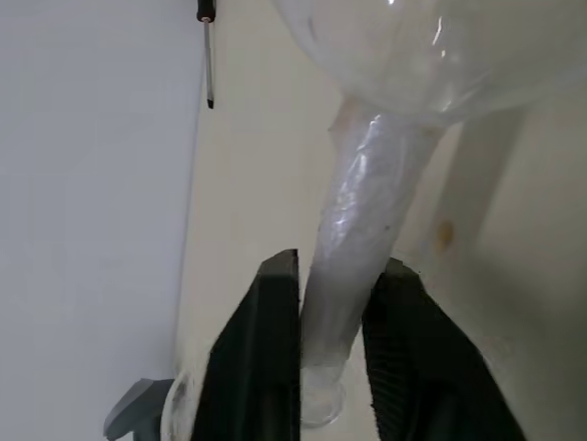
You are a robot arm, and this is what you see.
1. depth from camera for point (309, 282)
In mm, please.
81 millimeters, roughly.
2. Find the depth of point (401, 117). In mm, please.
66 millimeters or so.
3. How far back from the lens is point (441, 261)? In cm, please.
Somewhere near 10.5 centimeters.
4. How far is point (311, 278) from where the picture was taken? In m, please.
0.080 meters, roughly.
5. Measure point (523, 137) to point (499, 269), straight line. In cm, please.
I'd say 2.9 centimeters.
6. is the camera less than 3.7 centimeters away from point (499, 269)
No
